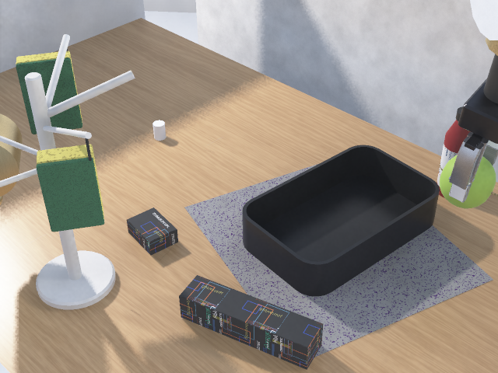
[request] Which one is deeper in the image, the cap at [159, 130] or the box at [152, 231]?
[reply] cap
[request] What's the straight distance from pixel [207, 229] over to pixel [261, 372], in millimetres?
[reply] 285
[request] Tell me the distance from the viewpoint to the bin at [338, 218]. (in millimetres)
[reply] 1146
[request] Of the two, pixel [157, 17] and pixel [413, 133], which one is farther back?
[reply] pixel [157, 17]
